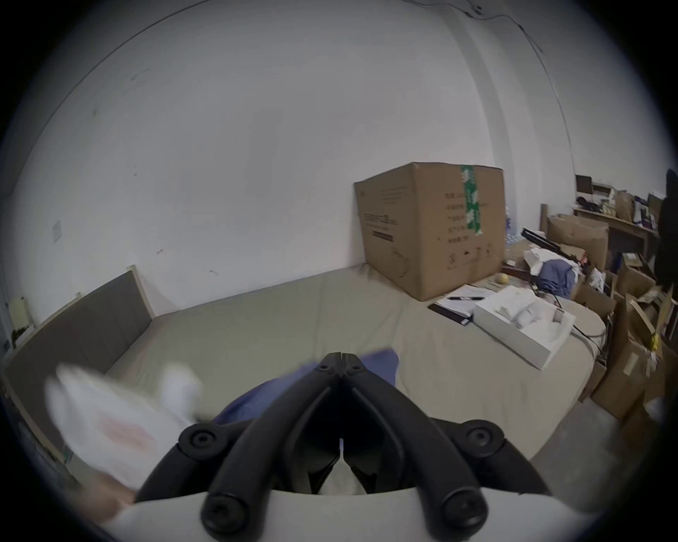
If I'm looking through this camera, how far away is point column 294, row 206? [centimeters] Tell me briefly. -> The distance between the lens and point column 294, row 206 is 106.7 cm.
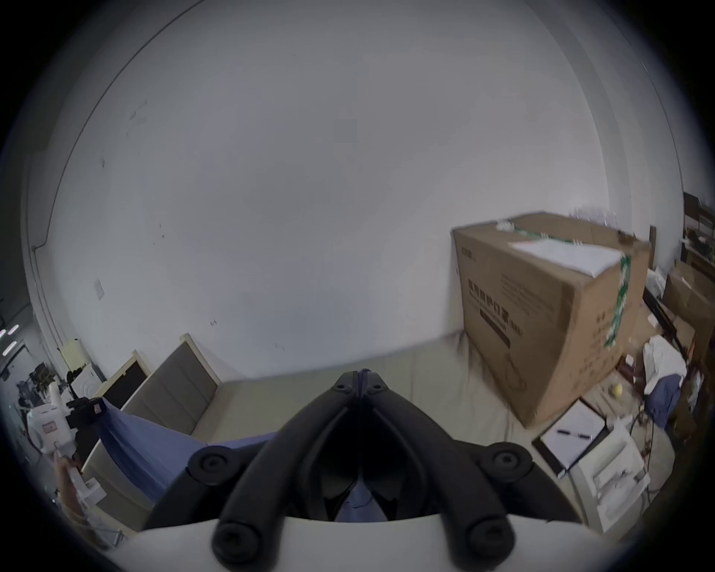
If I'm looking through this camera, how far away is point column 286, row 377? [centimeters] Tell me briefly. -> The distance between the lens and point column 286, row 377 is 102.1 cm.
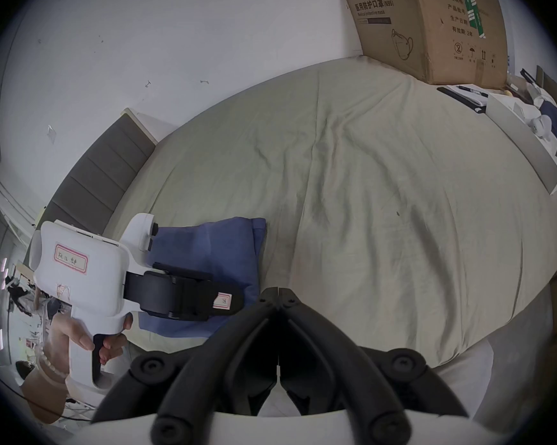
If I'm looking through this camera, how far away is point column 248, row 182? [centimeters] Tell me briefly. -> The distance between the lens and point column 248, row 182 is 34.2 cm.
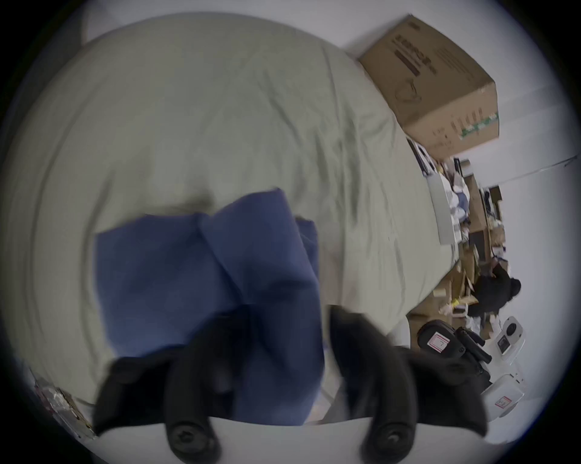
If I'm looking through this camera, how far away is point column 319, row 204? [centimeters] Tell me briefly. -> The distance between the lens and point column 319, row 204 is 22.9 cm.
